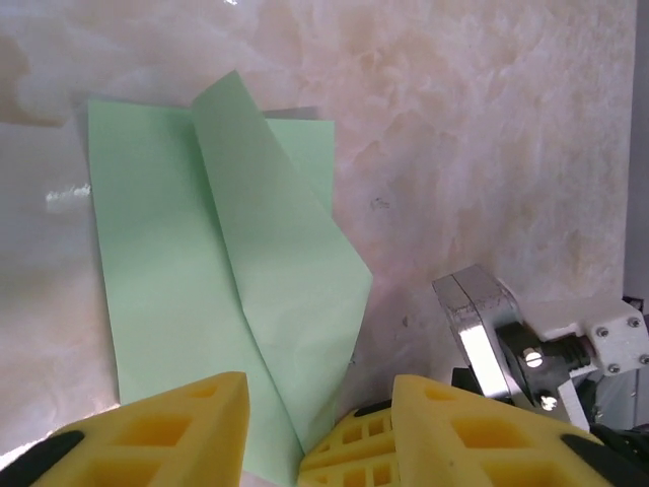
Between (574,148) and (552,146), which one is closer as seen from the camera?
(552,146)

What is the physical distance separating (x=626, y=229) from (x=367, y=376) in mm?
464

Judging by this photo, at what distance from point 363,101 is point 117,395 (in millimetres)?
159

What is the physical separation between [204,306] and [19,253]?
60mm

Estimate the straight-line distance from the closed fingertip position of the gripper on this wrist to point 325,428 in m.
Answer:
0.110

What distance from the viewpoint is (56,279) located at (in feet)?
0.389

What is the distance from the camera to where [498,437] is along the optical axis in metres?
0.071

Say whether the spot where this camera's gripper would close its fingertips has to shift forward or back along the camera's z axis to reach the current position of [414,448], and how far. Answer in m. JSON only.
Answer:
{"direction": "back", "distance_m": 0.019}

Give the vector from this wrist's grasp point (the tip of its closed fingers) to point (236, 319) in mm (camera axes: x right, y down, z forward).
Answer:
(-33, -6, 65)

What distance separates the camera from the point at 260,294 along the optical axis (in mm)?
160

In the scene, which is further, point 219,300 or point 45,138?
point 219,300

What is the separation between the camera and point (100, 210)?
0.124m

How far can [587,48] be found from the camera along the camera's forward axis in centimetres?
35.6

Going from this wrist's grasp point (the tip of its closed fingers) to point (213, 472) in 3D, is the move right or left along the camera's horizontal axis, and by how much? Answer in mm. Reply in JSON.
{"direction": "left", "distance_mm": 18}

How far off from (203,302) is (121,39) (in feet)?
0.299

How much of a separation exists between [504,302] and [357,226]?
0.080 meters

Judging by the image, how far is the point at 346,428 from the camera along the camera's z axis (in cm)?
18.7

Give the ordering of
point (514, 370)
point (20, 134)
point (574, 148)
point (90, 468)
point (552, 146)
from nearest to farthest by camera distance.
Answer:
point (90, 468) → point (20, 134) → point (514, 370) → point (552, 146) → point (574, 148)

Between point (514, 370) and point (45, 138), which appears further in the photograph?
point (514, 370)

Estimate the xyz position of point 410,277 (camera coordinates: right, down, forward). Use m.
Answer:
(0.052, 0.017, 0.227)

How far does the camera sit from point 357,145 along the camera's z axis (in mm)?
190

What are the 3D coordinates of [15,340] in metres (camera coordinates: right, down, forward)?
(-0.087, 0.027, 0.114)

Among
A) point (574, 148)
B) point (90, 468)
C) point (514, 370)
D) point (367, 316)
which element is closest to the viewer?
point (90, 468)

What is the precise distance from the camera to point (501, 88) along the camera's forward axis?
26.7 centimetres

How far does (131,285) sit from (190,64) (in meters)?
0.078

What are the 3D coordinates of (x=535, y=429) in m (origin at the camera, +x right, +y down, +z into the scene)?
(0.036, 0.030, 0.065)

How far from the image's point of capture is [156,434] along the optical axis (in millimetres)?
72
